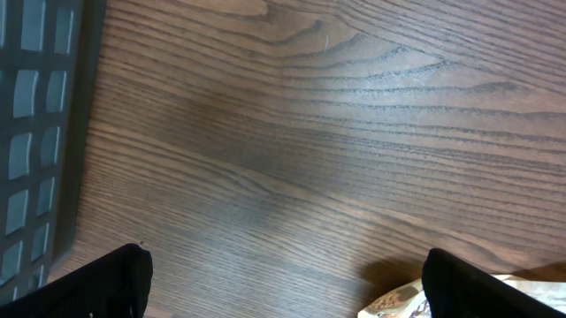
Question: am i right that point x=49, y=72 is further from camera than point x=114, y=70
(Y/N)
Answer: N

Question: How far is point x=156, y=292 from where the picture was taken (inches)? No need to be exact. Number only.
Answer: 11

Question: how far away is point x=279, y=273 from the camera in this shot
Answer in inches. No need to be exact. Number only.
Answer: 10

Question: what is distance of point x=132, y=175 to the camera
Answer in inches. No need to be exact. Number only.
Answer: 10

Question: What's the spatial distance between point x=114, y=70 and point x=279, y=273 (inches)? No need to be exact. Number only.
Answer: 9

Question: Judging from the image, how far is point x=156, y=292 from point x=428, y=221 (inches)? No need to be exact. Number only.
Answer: 10

